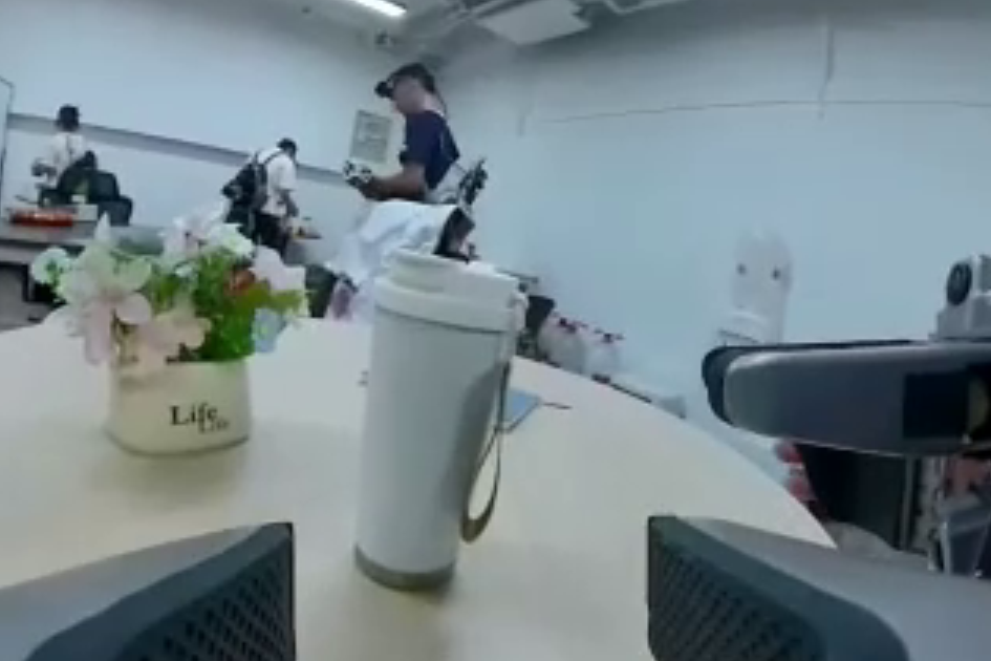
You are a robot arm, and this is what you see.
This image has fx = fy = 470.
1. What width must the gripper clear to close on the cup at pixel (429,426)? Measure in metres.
0.072 metres
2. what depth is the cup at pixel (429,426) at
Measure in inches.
9.7 inches
